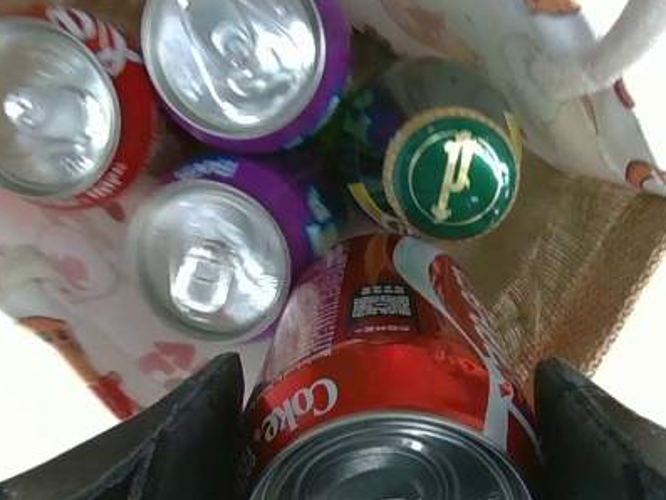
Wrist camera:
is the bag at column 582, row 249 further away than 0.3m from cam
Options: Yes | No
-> No
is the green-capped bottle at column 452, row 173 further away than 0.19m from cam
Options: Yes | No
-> No
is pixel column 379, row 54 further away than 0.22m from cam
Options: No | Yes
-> Yes
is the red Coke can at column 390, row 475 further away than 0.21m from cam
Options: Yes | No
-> No
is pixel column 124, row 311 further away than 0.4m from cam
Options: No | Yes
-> No
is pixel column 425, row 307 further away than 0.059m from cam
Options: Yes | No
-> Yes
